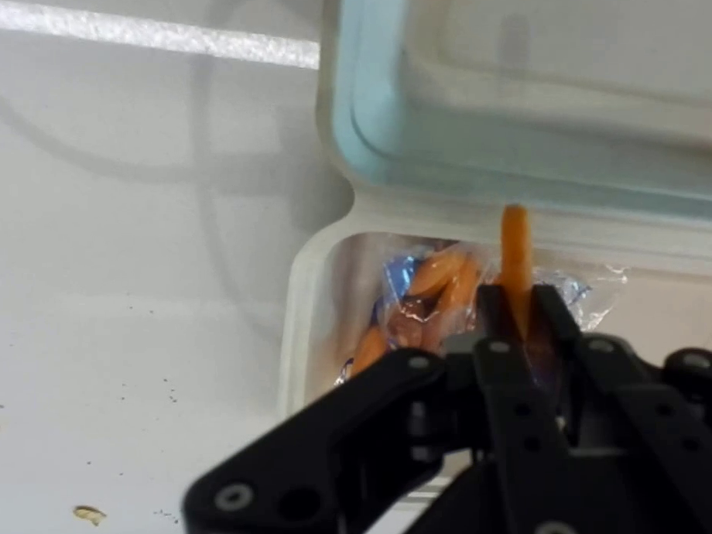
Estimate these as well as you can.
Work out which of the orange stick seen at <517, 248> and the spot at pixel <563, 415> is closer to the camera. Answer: spot at pixel <563, 415>
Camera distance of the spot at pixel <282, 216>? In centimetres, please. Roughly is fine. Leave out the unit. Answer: 23
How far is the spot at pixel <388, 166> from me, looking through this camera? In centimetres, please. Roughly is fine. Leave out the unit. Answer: 17
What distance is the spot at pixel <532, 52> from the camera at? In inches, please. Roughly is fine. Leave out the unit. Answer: 7
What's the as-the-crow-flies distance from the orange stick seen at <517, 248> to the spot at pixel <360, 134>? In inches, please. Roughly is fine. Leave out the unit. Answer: 2
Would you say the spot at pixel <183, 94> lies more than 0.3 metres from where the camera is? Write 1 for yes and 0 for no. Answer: 0
